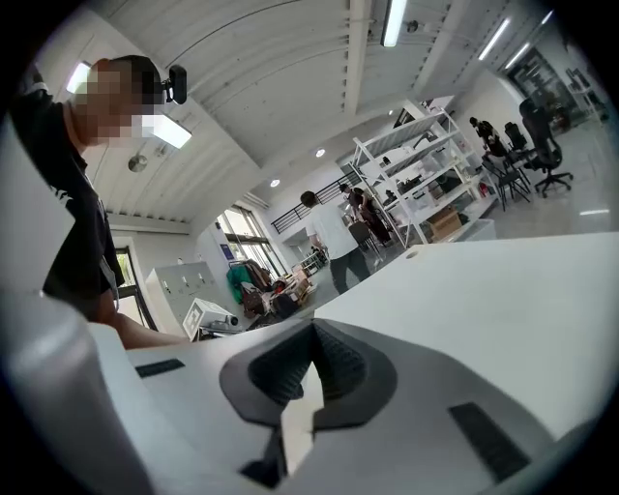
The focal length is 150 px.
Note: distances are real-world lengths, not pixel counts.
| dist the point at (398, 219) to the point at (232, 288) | 3.37 m. |
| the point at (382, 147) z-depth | 1.98 m. |
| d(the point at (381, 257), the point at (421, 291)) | 2.37 m. |
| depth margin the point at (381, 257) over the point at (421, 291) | 2.17 m. |
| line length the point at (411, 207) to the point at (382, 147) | 1.14 m. |
